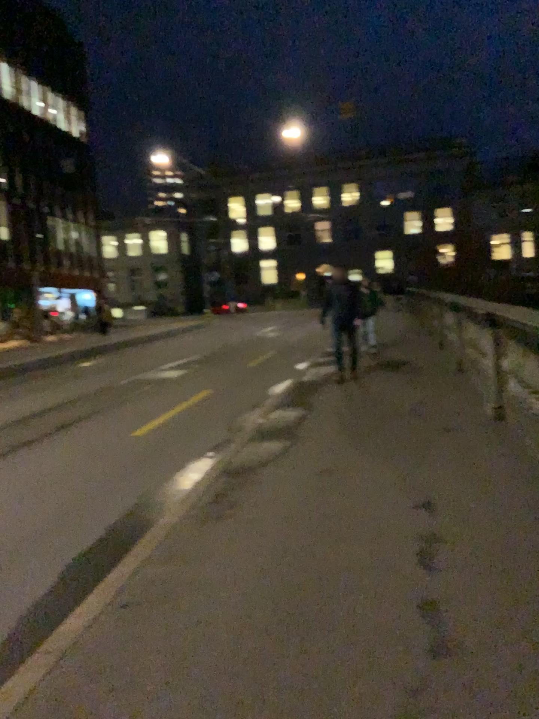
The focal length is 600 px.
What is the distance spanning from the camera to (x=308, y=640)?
259 cm

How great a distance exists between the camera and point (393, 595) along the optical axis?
9.38ft

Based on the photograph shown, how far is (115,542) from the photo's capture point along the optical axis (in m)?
4.09

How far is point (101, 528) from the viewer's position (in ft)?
14.5

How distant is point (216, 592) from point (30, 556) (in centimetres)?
162

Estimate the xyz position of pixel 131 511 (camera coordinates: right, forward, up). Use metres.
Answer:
(-1.06, 4.70, -1.24)

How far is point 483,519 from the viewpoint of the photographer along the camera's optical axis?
3582mm

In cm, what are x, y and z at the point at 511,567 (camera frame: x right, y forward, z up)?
(120, 298, -107)

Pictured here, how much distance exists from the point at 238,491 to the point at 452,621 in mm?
2366

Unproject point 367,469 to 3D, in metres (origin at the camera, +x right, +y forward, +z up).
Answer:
(0.81, 4.89, -0.95)

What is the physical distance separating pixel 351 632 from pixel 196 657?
0.67 m

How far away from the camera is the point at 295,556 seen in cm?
341

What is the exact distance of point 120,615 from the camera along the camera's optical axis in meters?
2.99

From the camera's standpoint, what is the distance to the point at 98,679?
97.7 inches

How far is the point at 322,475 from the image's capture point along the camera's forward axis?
4902 millimetres
